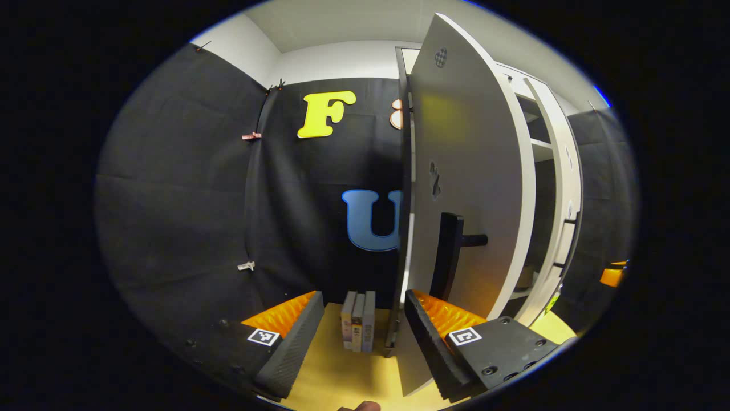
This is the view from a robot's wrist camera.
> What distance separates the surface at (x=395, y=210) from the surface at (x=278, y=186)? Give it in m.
approximately 0.595 meters
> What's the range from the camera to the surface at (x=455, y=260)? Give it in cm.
approximately 13.7 centimeters
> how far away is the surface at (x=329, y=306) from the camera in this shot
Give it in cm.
approximately 82.2 centimeters
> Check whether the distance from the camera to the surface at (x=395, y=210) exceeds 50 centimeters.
yes
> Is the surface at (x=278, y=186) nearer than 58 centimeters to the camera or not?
no
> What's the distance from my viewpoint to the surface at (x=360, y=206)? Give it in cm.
approximately 90.2 centimeters
